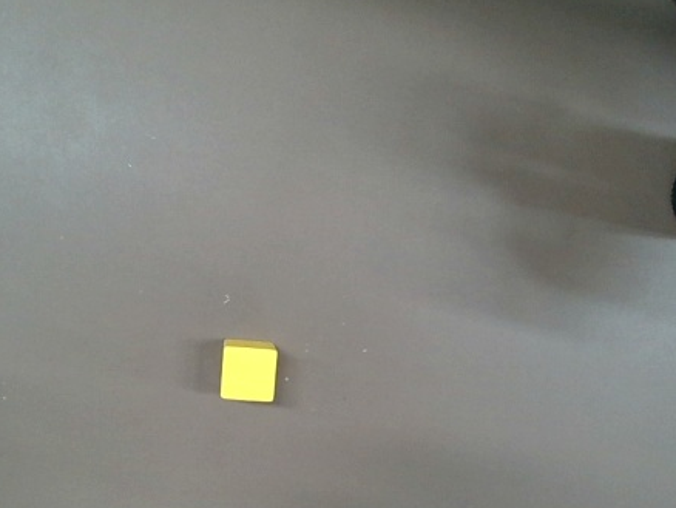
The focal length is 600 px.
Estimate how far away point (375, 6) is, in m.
0.556
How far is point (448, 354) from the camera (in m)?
0.605
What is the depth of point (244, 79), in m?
0.560
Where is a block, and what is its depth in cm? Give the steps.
Pixel: (247, 372)
Edges: (246, 402), (251, 341)
Span in pixels = √((251 - 246)² + (402 - 341)²) = 61 px
Actual span ≈ 5.7 cm
Depth = focal length × actual span / span in pixels = 600 × 5.7 / 61 = 56.1 cm
